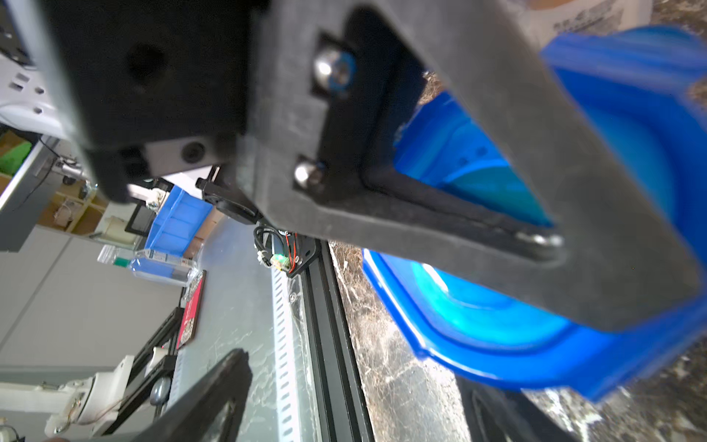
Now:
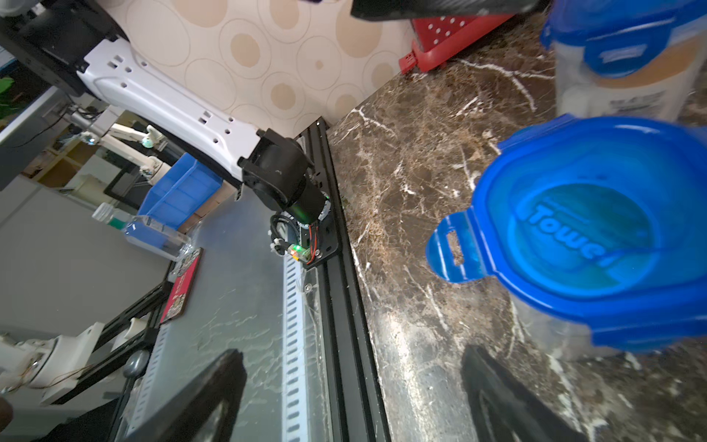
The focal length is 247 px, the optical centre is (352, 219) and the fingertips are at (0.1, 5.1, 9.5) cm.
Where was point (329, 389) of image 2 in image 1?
[317, 401]
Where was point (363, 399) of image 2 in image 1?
[349, 409]
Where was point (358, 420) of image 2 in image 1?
[345, 432]
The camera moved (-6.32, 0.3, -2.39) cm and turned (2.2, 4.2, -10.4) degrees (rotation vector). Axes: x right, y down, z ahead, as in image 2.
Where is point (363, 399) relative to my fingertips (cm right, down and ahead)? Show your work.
Same point in image 1: (349, 409)
Lens distortion: small
Without the rotation = (349, 409) rotated by (-2.2, -4.2, 10.4) degrees = (294, 421)
Parallax in x = 294 − 363 = -69 px
Pixels from centre = 294 − 352 = -58 px
Depth = (focal length × move right − pixels from centre × move ahead) / parallax = (247 × (-6.32) − (-58) × (-2.39)) / (-69) = (-1561.04 − 138.62) / (-69) = -1699.66 / (-69) = 24.6 cm
Right of the camera ≈ 1.1 cm
Down from the camera ≈ 16.7 cm
Offset = (right, down, depth) − fingertips = (1.1, 16.7, 24.6) − (0.1, 5.1, 9.5) = (1.0, 11.6, 15.1) cm
Is that point where the fingertips would close? no
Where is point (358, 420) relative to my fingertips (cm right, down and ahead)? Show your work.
Same point in image 1: (345, 432)
Lens distortion: small
Without the rotation = (345, 432) rotated by (-2.2, -4.2, 10.4) degrees = (285, 445)
Parallax in x = 285 − 358 = -73 px
Pixels from centre = 285 − 352 = -67 px
Depth = (focal length × move right − pixels from centre × move ahead) / parallax = (247 × (-6.32) − (-67) × (-2.39)) / (-73) = (-1561.04 − 160.13) / (-73) = -1721.17 / (-73) = 23.6 cm
Right of the camera ≈ 0.6 cm
Down from the camera ≈ 17.9 cm
Offset = (right, down, depth) − fingertips = (0.6, 17.9, 23.6) − (0.1, 5.1, 9.5) = (0.5, 12.8, 14.1) cm
Is that point where the fingertips would close? no
